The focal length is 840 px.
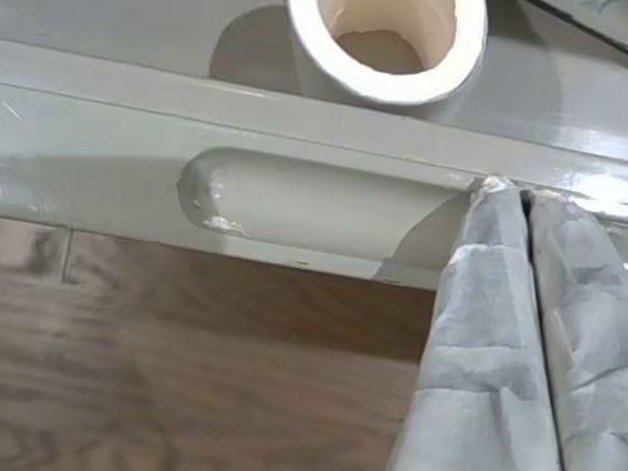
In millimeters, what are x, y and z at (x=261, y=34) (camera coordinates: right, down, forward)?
(-19, -78, 334)

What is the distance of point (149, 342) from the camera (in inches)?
28.54

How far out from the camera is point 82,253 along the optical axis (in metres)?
0.730

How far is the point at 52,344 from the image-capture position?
72.7 cm

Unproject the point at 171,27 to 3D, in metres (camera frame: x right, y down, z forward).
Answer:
(-0.053, -0.079, 0.334)

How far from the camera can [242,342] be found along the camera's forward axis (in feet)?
2.370

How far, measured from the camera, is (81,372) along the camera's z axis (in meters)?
0.725

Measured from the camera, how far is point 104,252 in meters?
0.729

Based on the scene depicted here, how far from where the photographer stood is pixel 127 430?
72.2 centimetres

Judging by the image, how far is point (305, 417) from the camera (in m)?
0.718

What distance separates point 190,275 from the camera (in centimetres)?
72.5
